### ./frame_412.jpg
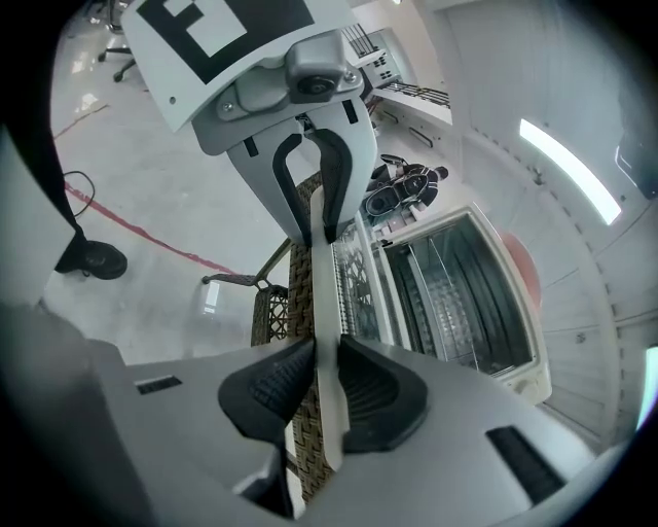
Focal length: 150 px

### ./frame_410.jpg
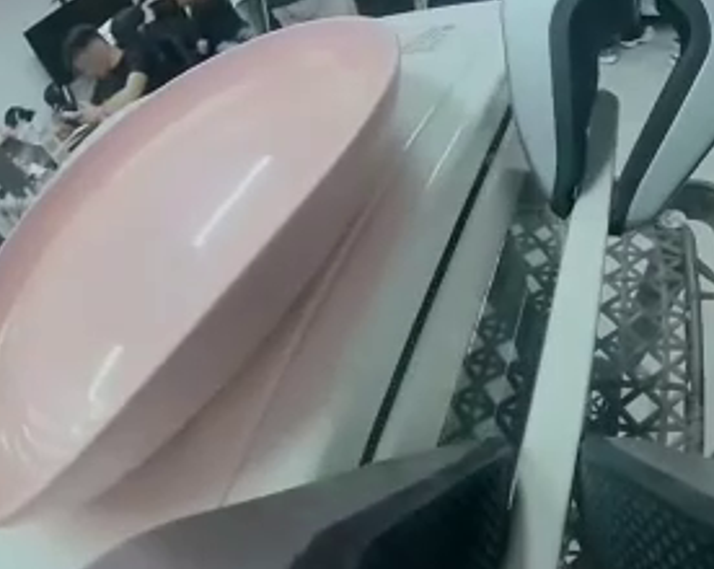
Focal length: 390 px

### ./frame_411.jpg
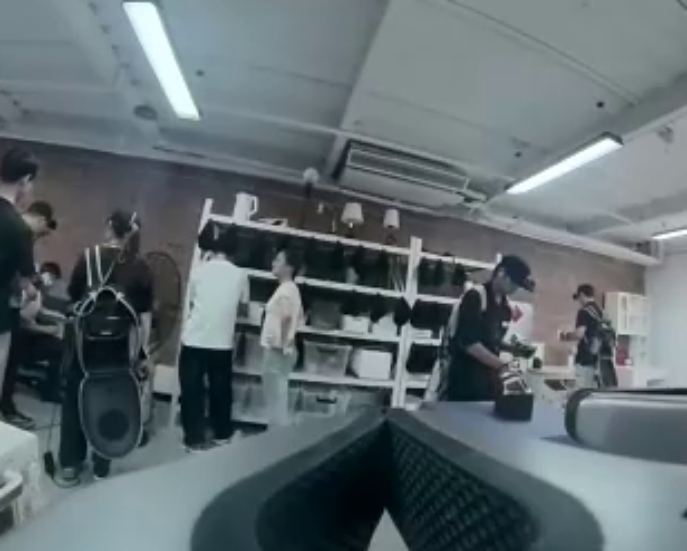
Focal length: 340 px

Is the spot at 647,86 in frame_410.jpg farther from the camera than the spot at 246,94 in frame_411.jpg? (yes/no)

no

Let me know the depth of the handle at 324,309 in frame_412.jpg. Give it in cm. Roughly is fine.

12 cm

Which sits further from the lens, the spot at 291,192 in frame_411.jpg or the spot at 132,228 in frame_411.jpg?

the spot at 291,192 in frame_411.jpg

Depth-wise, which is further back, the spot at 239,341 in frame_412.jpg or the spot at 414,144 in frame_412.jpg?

the spot at 414,144 in frame_412.jpg

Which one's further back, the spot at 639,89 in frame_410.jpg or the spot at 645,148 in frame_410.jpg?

the spot at 639,89 in frame_410.jpg

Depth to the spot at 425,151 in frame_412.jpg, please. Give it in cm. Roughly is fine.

325 cm

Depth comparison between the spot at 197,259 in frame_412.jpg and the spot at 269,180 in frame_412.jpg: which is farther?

the spot at 197,259 in frame_412.jpg

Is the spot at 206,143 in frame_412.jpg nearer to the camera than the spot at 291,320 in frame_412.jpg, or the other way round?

the spot at 206,143 in frame_412.jpg

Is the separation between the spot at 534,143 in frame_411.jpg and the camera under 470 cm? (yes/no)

yes

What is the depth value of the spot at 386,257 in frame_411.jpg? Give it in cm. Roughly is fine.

322 cm

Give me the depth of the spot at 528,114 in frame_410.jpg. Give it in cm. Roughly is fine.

12 cm

